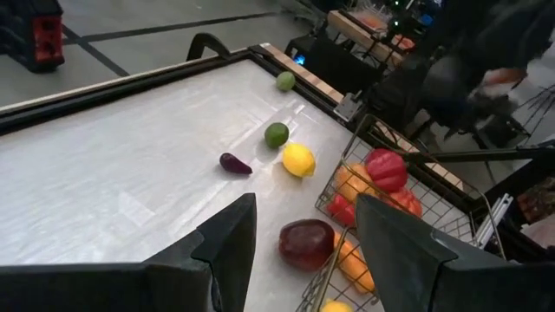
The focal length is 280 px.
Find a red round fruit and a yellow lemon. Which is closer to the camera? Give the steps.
Red round fruit: pixel (307, 234), depth ~ 36.7 cm
Yellow lemon: pixel (299, 163), depth ~ 49.7 cm
Compare the depths: 36.7 < 49.7
Closer: red round fruit
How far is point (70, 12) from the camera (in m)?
2.00
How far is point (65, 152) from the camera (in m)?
0.35
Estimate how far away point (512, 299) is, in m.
0.04
